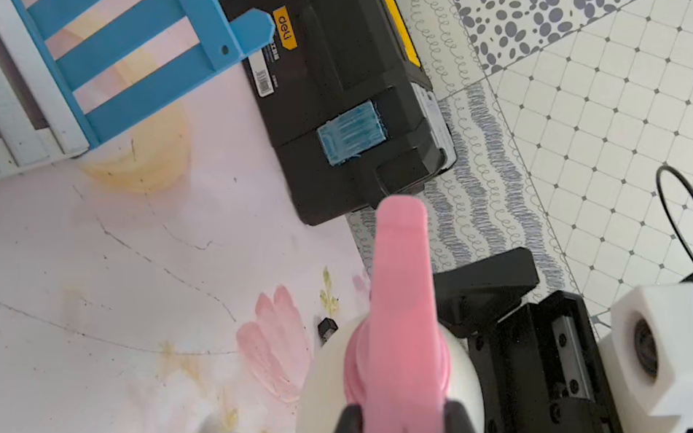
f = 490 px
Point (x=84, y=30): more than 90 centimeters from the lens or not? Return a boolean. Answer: false
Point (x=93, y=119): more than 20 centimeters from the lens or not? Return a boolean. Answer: true
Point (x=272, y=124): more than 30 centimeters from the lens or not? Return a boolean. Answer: true
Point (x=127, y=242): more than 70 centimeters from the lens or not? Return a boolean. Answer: false
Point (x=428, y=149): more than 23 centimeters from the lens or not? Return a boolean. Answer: true
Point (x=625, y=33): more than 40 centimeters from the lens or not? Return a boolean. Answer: true
